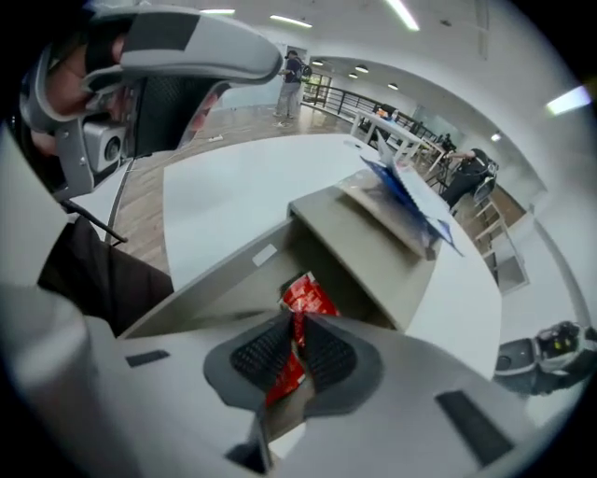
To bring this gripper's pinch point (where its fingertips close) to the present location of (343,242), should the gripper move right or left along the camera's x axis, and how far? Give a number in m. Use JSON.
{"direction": "right", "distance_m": 0.035}

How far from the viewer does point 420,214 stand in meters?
0.075

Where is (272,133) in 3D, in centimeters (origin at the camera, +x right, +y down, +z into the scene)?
(-48.2, -193.4, 213.3)

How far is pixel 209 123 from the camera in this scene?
2.284m

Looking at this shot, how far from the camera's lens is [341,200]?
108mm

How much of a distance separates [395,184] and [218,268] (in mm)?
134

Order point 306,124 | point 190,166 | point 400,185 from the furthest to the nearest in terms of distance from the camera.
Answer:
point 306,124 → point 190,166 → point 400,185

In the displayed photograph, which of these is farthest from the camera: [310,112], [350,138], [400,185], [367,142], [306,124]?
[310,112]

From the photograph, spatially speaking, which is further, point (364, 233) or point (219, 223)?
point (219, 223)

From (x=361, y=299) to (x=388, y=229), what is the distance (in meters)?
0.072

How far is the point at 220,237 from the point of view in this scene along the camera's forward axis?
0.496 ft

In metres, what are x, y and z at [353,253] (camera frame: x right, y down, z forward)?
(0.033, 0.007, 0.083)

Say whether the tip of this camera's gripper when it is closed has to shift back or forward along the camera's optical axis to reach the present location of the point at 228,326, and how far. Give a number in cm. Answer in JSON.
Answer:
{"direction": "back", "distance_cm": 3.0}

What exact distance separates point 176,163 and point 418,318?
487mm

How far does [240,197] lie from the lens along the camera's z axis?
18.8 centimetres

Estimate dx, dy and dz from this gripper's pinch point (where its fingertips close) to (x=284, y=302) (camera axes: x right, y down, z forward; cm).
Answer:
(-0.7, 0.1, 1.5)

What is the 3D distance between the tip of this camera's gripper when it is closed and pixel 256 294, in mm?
34

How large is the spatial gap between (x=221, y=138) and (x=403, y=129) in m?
2.767

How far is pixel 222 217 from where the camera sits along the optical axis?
0.543 feet

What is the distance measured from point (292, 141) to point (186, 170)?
0.256 m

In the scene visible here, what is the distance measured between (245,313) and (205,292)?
1.50 inches

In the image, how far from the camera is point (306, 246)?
15.0cm

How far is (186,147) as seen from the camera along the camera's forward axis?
162.5cm

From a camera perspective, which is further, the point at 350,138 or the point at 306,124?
the point at 306,124

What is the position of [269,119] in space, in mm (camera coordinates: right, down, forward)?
(-723, -2899, 2656)

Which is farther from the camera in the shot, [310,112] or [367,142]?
[310,112]

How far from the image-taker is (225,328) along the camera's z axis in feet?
0.246
